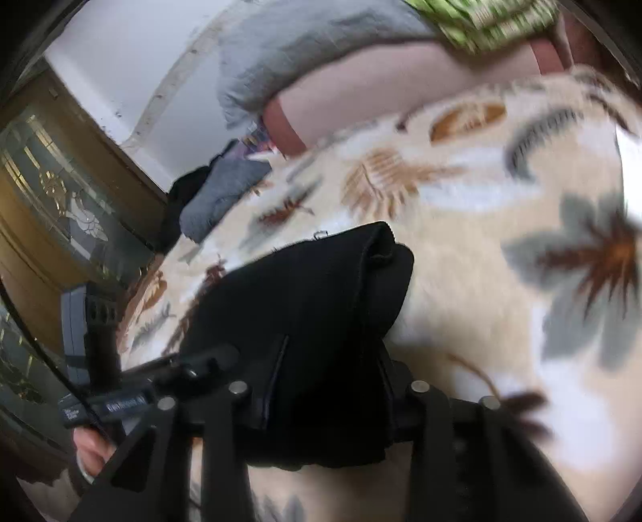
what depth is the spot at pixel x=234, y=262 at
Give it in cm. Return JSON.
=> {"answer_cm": 34.9}
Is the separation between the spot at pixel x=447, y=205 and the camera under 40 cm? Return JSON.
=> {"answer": true}
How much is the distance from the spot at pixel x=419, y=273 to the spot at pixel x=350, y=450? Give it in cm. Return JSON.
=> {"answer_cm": 12.7}
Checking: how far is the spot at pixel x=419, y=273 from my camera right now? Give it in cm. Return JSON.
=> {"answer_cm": 17.1}
